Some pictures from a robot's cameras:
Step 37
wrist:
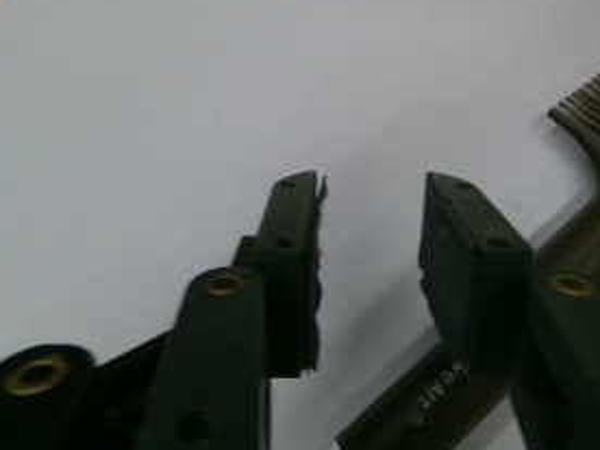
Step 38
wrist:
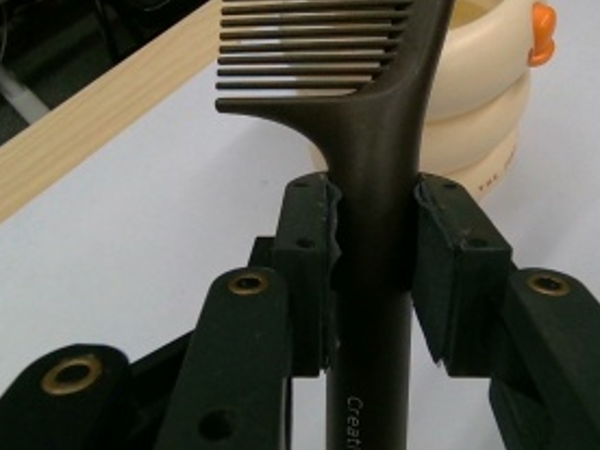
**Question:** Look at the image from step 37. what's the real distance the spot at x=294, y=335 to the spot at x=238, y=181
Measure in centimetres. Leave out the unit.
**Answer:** 8.7

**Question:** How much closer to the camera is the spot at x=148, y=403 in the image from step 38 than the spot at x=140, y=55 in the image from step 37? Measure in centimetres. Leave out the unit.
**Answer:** 11.8

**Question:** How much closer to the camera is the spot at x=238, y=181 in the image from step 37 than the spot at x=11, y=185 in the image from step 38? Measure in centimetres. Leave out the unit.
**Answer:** 17.8

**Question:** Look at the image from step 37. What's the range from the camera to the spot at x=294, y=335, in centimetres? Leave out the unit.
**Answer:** 7.5

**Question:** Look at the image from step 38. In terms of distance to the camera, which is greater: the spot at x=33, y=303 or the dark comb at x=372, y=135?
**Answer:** spot at x=33, y=303

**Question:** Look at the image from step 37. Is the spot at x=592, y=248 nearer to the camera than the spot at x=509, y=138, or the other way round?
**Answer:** spot at x=592, y=248

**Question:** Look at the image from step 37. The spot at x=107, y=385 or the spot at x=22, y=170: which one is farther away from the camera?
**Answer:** spot at x=22, y=170

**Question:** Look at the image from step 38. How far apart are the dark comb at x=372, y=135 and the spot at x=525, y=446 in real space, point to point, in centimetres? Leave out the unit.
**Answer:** 6.0

